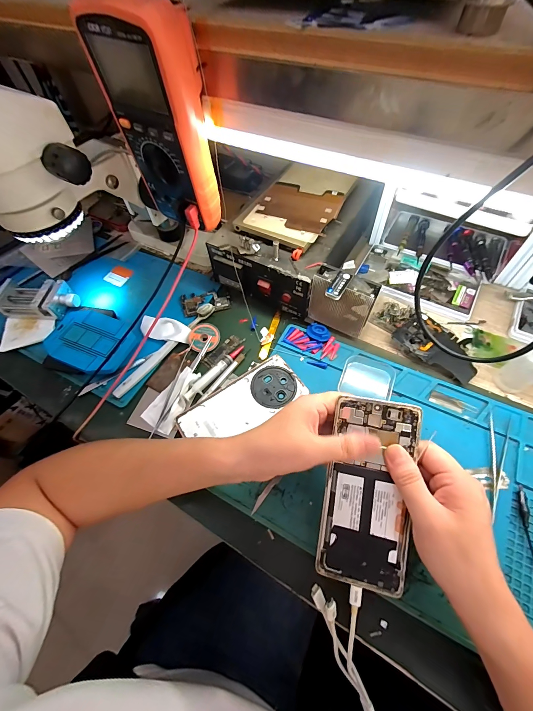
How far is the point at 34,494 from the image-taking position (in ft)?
0.93

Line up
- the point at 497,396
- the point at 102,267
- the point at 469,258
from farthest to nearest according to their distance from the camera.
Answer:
the point at 102,267
the point at 469,258
the point at 497,396

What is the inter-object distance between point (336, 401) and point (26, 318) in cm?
49.7

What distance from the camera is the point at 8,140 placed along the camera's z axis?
26.5 centimetres

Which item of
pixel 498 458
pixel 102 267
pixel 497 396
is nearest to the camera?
pixel 498 458

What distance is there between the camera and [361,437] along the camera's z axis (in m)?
0.26

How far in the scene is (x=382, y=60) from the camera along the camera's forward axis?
0.20 metres

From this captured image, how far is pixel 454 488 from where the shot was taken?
0.23 m

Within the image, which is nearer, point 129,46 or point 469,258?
point 129,46

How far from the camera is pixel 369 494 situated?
0.26m

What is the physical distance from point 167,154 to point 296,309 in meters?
0.23

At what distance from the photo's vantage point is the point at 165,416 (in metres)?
0.37

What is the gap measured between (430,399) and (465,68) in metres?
0.31

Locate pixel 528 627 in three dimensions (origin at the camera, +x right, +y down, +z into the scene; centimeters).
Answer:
(18.1, 18.8, 20.0)

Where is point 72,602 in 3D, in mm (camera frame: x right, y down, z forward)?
(-538, 684, 809)

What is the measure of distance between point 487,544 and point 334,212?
395 mm

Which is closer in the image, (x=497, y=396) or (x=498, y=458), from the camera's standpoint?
(x=498, y=458)

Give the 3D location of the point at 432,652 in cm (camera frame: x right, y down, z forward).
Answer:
(14.3, 25.6, 25.0)

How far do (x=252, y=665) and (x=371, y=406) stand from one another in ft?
1.40

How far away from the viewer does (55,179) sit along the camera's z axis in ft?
1.02

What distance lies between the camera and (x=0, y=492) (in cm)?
28.2

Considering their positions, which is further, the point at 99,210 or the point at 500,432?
the point at 99,210

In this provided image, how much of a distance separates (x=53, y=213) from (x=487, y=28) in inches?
15.30
